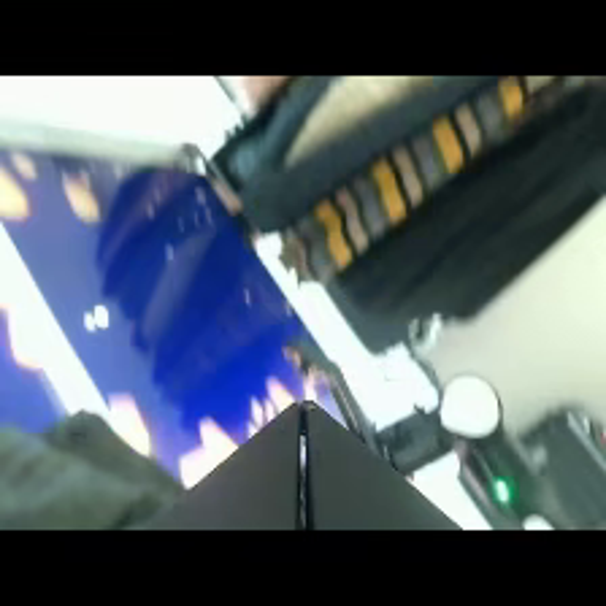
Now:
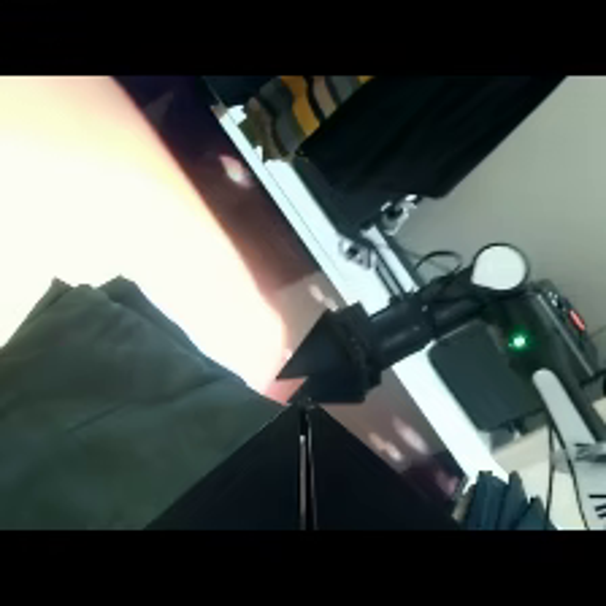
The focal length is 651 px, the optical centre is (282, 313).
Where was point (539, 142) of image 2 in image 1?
[565, 265]
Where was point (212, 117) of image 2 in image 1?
[250, 249]
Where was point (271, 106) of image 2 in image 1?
[306, 235]
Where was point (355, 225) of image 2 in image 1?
[384, 343]
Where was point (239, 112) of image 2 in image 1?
[275, 240]
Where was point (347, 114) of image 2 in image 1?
[378, 243]
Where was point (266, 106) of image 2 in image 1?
[301, 235]
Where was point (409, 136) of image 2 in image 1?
[438, 263]
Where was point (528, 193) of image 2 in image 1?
[556, 315]
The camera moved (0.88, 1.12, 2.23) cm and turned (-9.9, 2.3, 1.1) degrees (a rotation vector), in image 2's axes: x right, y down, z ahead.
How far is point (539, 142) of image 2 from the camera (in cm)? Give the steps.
In image 1: (565, 265)
Lens distortion: small
With the camera's turn undone = (565, 265) rotated by (9.9, -2.3, -1.1) degrees = (540, 146)
Parallax in y = 146 - 142 = 4 px, too small to triangulate
Depth by eye ≈ 205.2 cm
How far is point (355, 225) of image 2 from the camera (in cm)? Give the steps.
In image 1: (384, 343)
Lens distortion: small
With the camera's turn undone = (384, 343) rotated by (9.9, -2.3, -1.1) degrees = (357, 228)
Parallax in y = 228 - 225 = 3 px, too small to triangulate
Depth by eye ≈ 210.2 cm
